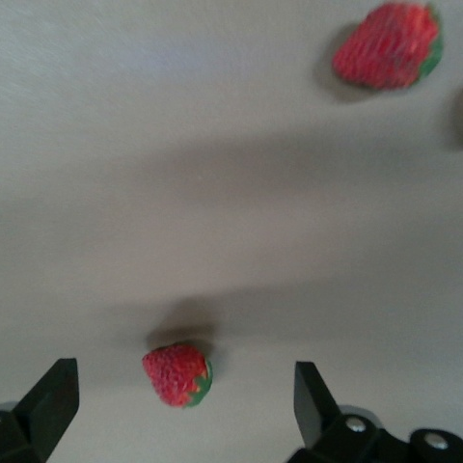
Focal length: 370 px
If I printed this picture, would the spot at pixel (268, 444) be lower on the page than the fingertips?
yes
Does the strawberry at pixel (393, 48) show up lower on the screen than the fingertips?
no
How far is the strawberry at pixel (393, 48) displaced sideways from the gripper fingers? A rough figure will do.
3 in right
